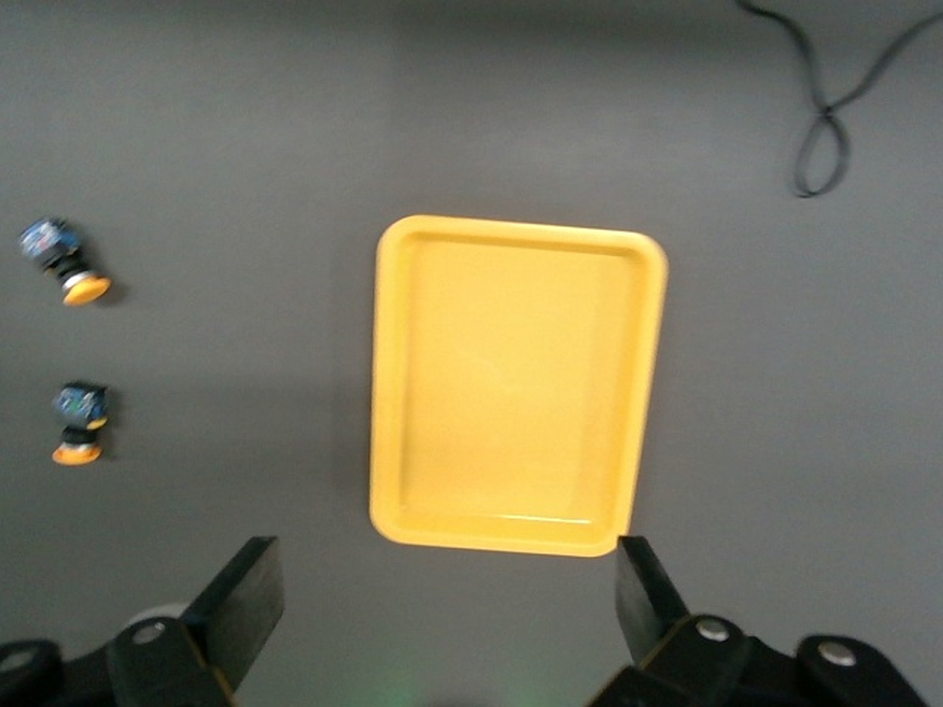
> The yellow cap seen at (x=90, y=287) is how far from the camera? A rough figure will do. Reply in plain English.
Roughly 546 millimetres from the viewpoint.
> Estimate the yellow tray's real width, not how big it looks in the image. A rough figure will do. Reply in plain English.
Probably around 267 millimetres.
